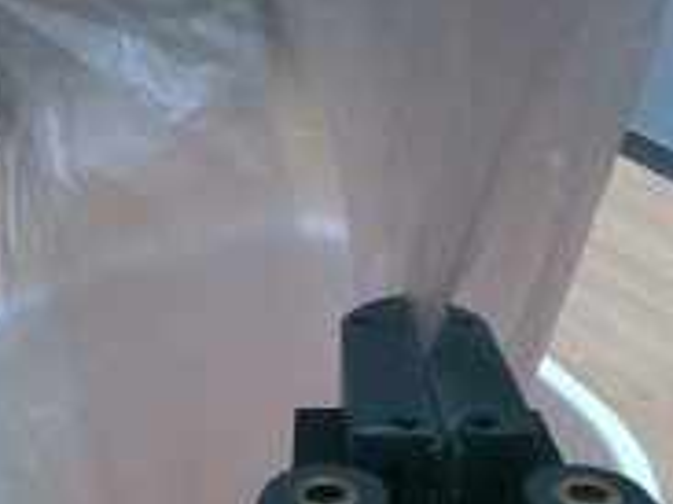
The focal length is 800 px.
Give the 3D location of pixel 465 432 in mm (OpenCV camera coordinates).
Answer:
(13, 18, 79)

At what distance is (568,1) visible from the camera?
0.10m

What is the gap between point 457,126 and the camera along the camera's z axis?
4.82 inches

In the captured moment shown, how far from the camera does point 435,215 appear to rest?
0.412 ft

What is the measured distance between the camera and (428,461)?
80mm

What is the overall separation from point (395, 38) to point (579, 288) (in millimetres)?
335

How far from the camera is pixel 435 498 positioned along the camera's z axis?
80 millimetres

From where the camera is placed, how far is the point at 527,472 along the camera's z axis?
0.259 feet

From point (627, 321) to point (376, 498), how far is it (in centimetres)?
38.0

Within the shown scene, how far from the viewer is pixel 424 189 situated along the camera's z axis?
129mm

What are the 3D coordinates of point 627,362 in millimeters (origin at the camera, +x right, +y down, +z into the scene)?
(144, 55, 392)

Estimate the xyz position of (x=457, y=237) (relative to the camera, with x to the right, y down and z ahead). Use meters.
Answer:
(0.018, -0.002, 0.121)

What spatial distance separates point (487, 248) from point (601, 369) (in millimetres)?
290

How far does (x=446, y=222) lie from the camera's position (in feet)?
0.40

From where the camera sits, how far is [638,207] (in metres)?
0.51

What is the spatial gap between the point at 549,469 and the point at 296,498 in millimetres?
24
